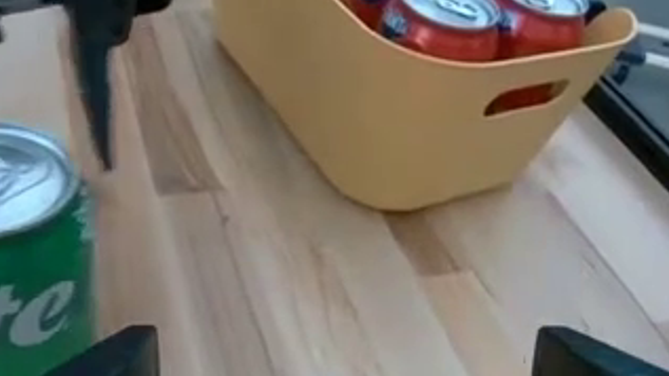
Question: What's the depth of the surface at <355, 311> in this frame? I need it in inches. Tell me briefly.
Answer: The surface at <355, 311> appears at a camera distance of 14.4 in.

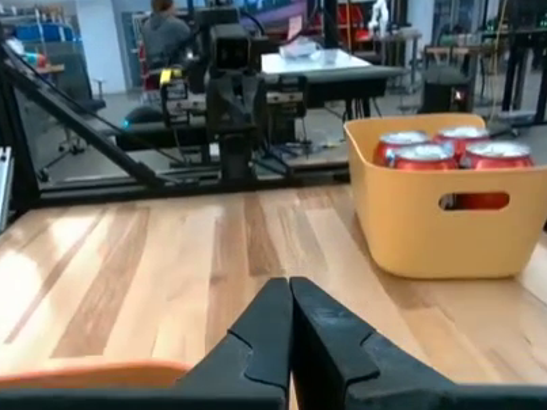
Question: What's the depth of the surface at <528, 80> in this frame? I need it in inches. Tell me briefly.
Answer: The surface at <528, 80> appears at a camera distance of 187.8 in.

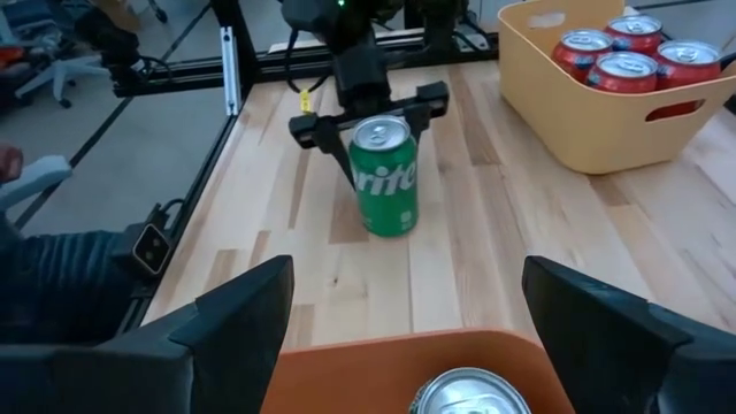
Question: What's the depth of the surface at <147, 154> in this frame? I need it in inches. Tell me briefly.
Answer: The surface at <147, 154> appears at a camera distance of 85.2 in.

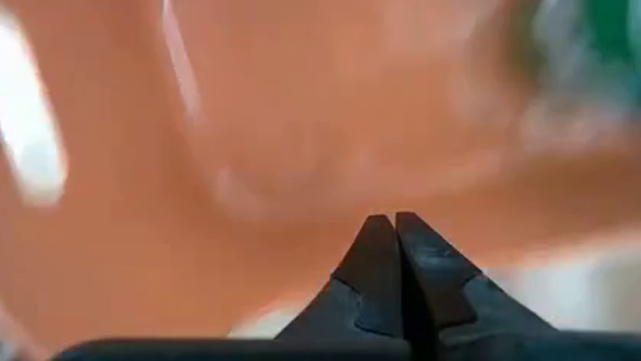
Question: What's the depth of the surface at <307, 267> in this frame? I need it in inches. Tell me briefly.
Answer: The surface at <307, 267> appears at a camera distance of 8.2 in.

